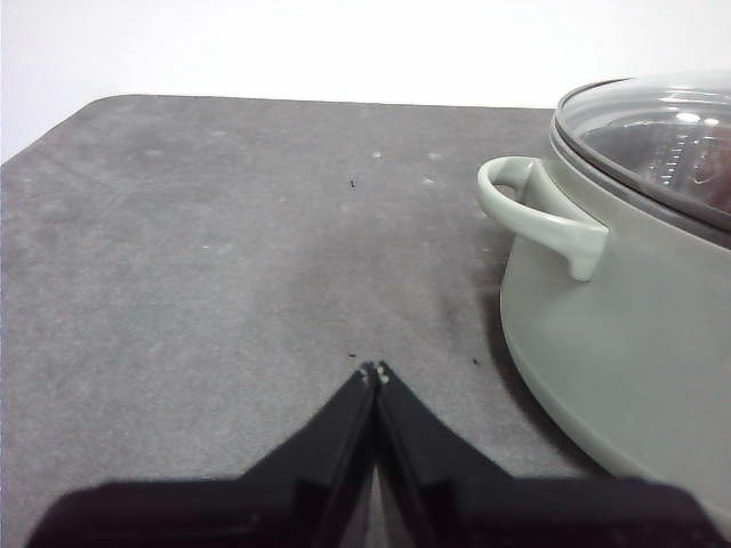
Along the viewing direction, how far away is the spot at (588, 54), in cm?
The camera is separated from the spot at (588, 54) by 73.0 centimetres.
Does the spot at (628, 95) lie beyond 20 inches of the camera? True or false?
False.
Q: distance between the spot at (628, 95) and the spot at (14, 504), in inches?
The distance from the spot at (628, 95) to the spot at (14, 504) is 14.6 inches.
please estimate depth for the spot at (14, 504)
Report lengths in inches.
Looking through the camera, the spot at (14, 504) is about 8.7 inches away.
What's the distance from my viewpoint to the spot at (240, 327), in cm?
The camera is separated from the spot at (240, 327) by 32.2 centimetres.
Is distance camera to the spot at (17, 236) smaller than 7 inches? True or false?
False.
